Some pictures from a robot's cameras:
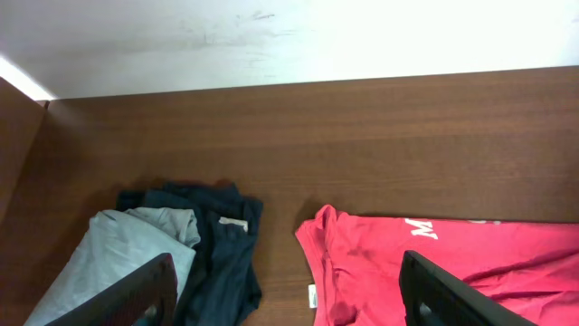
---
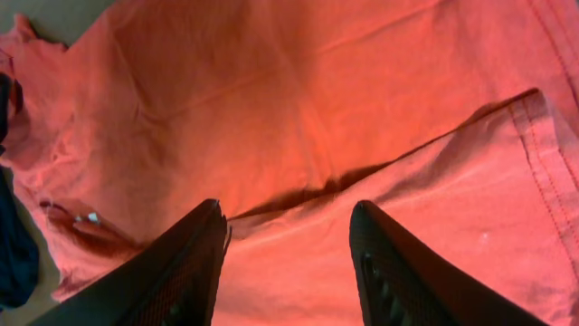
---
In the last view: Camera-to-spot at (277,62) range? 22.1 cm
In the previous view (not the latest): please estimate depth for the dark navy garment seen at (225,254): 43.8 cm
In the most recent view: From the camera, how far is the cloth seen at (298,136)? 22.7 cm
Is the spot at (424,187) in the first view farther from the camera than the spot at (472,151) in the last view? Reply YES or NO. YES
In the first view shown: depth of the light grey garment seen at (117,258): 40.1 cm
